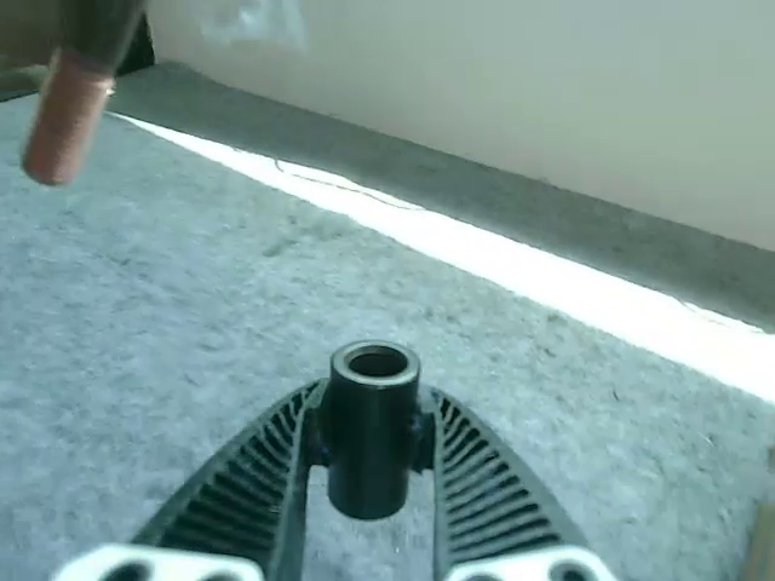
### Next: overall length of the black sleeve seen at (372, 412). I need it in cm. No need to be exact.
4 centimeters

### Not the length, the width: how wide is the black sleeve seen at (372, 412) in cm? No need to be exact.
2 centimeters

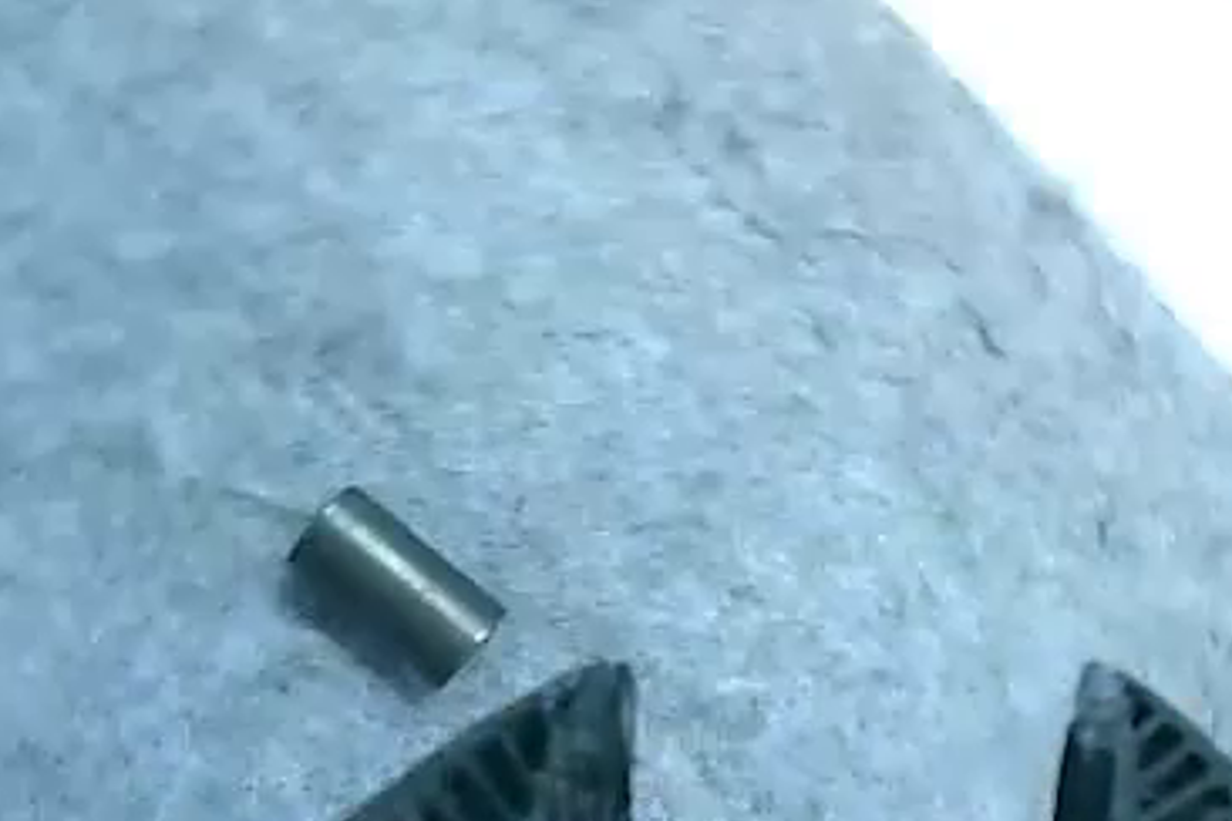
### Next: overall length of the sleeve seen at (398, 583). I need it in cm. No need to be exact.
3 centimeters

